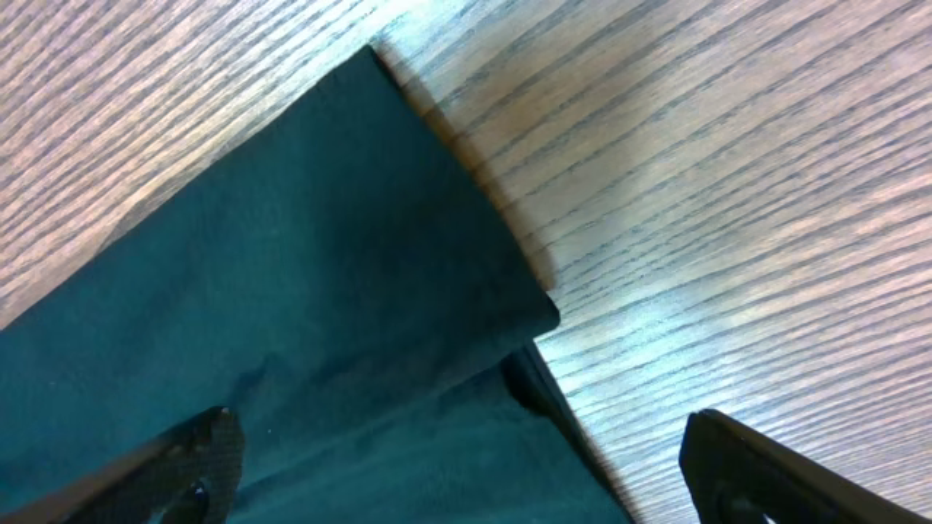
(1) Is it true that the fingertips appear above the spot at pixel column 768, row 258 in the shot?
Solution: No
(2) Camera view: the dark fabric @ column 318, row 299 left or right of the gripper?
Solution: Left
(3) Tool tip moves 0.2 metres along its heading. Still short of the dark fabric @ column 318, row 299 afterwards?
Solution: No
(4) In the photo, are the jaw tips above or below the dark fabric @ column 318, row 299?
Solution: Below
